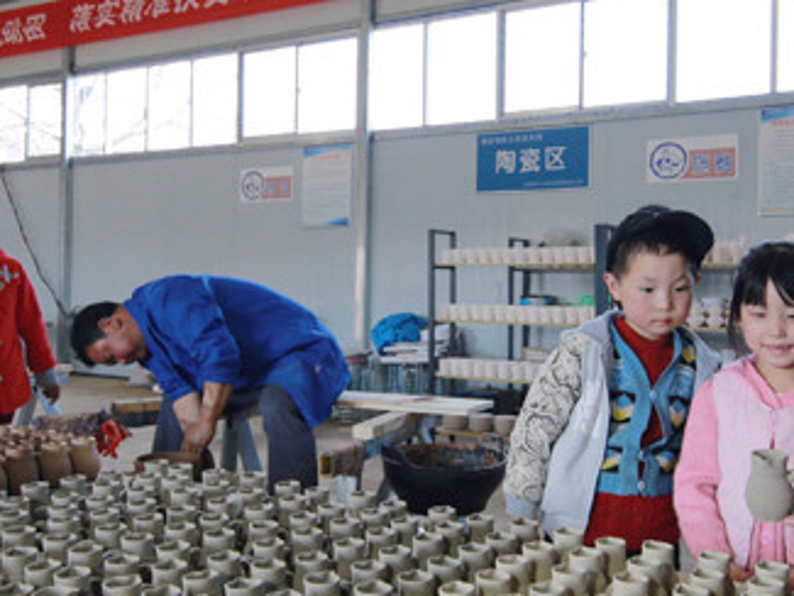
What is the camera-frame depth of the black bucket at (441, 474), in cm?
261.9
